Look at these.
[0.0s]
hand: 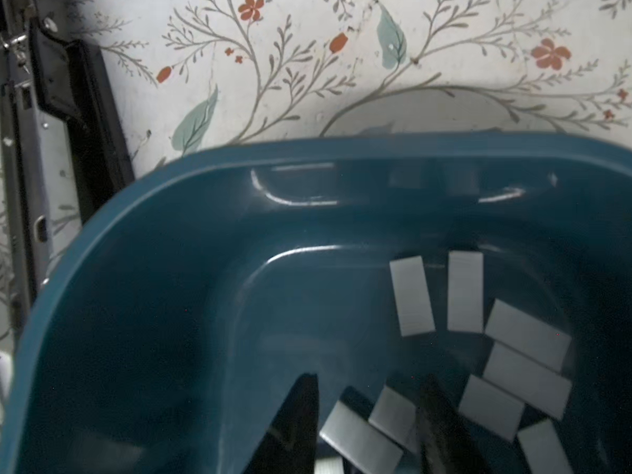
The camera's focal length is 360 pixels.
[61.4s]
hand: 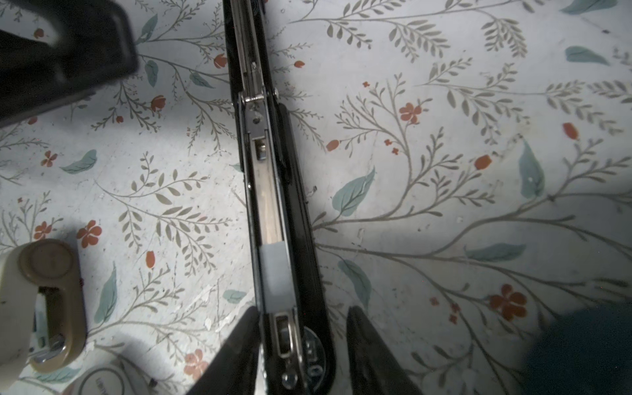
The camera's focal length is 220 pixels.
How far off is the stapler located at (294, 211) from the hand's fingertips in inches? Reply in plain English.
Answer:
Right now, the stapler located at (294, 211) is 2.0in from the gripper tips.
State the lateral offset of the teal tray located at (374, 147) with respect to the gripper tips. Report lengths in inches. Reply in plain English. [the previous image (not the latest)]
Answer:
Taken left-right from the claw, the teal tray located at (374, 147) is located 0.1in to the right.
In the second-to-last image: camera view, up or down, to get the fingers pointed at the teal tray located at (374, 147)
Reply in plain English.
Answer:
In image space, the end effector points at the teal tray located at (374, 147) after moving up.
